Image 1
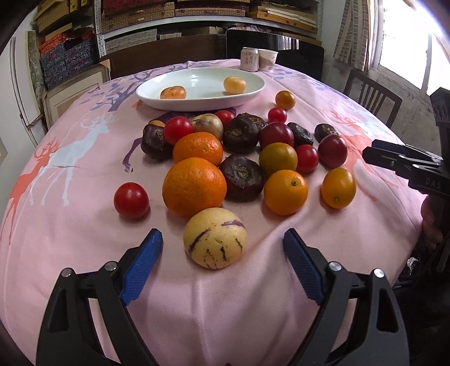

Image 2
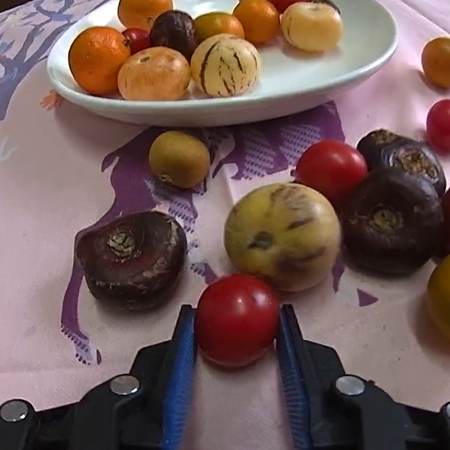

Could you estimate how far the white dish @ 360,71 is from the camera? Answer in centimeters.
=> approx. 16.8 cm
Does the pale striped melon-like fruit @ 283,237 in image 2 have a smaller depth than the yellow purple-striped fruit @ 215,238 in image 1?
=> no
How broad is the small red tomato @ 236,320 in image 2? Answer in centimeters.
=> approx. 2.6 cm
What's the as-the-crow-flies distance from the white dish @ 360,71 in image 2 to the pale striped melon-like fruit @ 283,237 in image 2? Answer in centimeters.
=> approx. 11.0 cm
